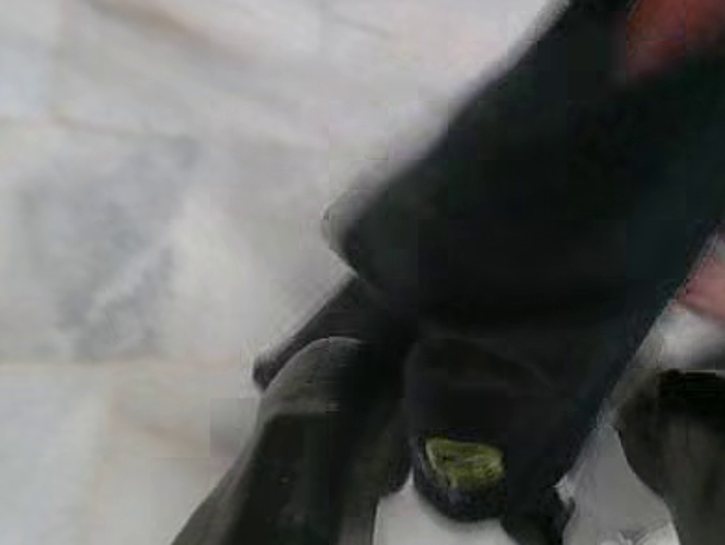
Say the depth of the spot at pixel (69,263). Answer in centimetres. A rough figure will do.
About 77 cm from the camera.
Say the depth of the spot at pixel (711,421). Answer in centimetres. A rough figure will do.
About 8 cm from the camera.
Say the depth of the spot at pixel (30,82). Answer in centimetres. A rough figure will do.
About 84 cm from the camera.
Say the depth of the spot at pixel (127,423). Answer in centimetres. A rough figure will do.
About 71 cm from the camera.
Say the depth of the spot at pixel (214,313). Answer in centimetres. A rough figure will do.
About 78 cm from the camera.
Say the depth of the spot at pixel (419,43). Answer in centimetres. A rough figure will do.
About 96 cm from the camera.
